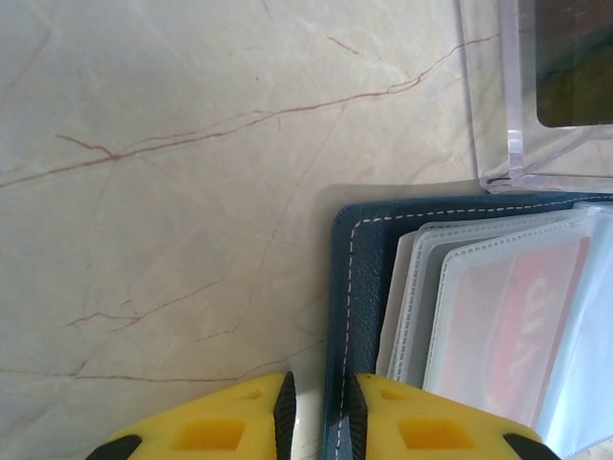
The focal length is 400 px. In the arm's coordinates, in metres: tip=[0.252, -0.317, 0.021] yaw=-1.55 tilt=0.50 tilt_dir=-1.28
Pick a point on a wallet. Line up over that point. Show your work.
Wallet: pixel (367, 230)
Where the gripper would land: (318, 390)
Offset right in the image ≈ 0.011 m
Offset up in the image ≈ 0.039 m
Image right, in the arm's axes = (cos(yaw), sin(yaw)) = (cos(-1.55), sin(-1.55)) = (0.021, -1.000)
Image up, in the arm's axes = (-sin(yaw), cos(yaw)) = (1.000, 0.021)
Move = offset right × image right + offset up × image up = 0.011 × (0.021, -1.000) + 0.039 × (1.000, 0.021) = (0.039, -0.010) m
New position = tip + move = (0.252, -0.317) + (0.039, -0.010) = (0.291, -0.327) m
Distance to move = √(0.039² + (-0.010)²) = 0.040 m
Lined up already (within 0.02 m)? 0.040 ≥ 0.02, so no
